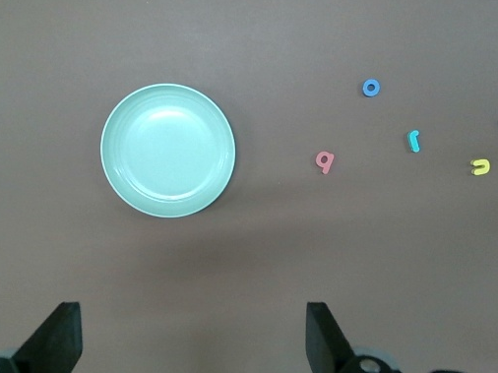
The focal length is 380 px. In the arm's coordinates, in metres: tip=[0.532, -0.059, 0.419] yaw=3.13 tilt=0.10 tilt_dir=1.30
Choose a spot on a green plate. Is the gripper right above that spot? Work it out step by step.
Green plate: pixel (168, 144)
Where the gripper would land: (218, 157)
Error right in the image ≈ -0.075 m
Error up in the image ≈ 0.020 m
Image right, in the arm's axes = (cos(yaw), sin(yaw)) = (cos(3.13), sin(3.13)) = (-1.000, 0.012)
Image up, in the arm's axes = (-sin(yaw), cos(yaw)) = (-0.012, -1.000)
Move = error right * image right + error up * image up = -0.075 * (-1.000, 0.012) + 0.020 * (-0.012, -1.000) = (0.075, -0.021) m
Goal = tip + move = (0.532, -0.059) + (0.075, -0.021) = (0.607, -0.080) m
Length of the move = sqrt(0.075^2 + (-0.021)^2) = 0.078 m
Lined up (within 0.02 m)? 0.078 >= 0.02, so no
